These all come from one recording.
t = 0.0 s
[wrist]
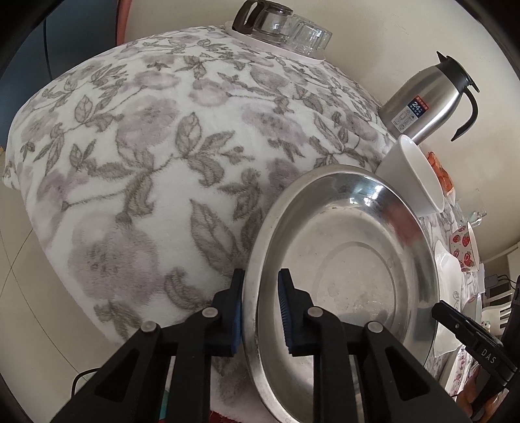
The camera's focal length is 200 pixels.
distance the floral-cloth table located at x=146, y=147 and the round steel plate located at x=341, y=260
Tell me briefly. That's roughly 0.189m.
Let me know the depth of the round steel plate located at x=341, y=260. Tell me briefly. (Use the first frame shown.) Depth: 0.158m.
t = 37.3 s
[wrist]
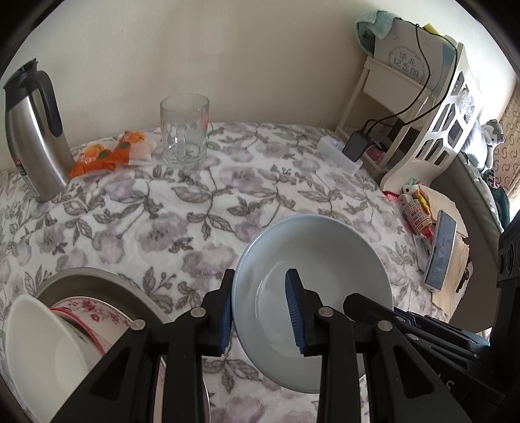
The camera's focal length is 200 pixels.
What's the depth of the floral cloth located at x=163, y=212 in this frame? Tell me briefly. Looks like 0.266m.
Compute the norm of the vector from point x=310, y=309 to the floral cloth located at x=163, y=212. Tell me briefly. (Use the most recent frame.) It's about 0.252m.
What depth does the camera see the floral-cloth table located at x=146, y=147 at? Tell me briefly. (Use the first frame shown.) It's roughly 0.136m from the lens.
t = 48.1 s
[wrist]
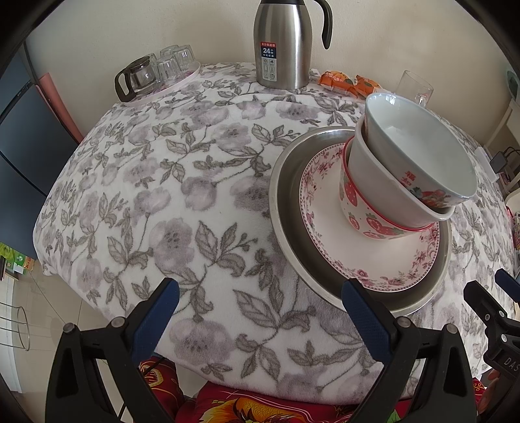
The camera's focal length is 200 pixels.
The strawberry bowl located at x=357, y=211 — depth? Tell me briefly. I'd say 0.156m.
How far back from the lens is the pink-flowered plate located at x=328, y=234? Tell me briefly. Somewhere near 0.191m.
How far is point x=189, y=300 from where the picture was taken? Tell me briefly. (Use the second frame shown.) Point x=189, y=300 sits about 0.210m away.
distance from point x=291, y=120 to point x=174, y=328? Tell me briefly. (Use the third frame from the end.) Close to 0.226m.
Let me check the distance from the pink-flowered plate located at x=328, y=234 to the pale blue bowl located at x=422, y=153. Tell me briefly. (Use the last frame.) Just about 0.129m.
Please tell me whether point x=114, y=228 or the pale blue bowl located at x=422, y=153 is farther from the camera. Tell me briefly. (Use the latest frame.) Point x=114, y=228 is the more distant one.
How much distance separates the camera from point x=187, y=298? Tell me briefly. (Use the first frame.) 0.110m from the camera.
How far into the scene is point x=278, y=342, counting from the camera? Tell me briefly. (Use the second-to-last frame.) Maybe 0.123m.
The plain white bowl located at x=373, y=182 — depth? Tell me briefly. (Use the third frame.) I'd say 0.120m.
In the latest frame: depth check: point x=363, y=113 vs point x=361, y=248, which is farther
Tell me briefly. I'd go with point x=363, y=113.
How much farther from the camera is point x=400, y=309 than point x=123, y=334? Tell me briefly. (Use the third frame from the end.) Point x=400, y=309 sits 0.076m further back.
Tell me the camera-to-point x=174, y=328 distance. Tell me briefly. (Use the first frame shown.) It's roughly 0.070m from the lens.
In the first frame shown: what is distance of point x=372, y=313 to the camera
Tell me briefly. It's about 0.151m away.
